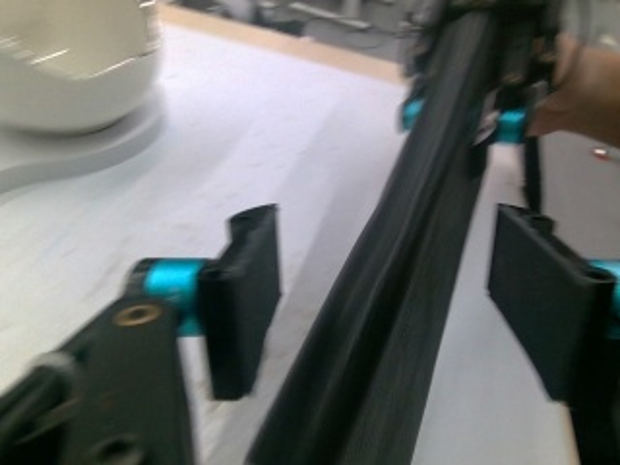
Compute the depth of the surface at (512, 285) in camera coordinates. 10.2 cm
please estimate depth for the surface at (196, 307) 8.4 cm
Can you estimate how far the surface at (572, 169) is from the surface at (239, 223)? 240.5 cm
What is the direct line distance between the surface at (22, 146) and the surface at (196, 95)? 16.4 cm
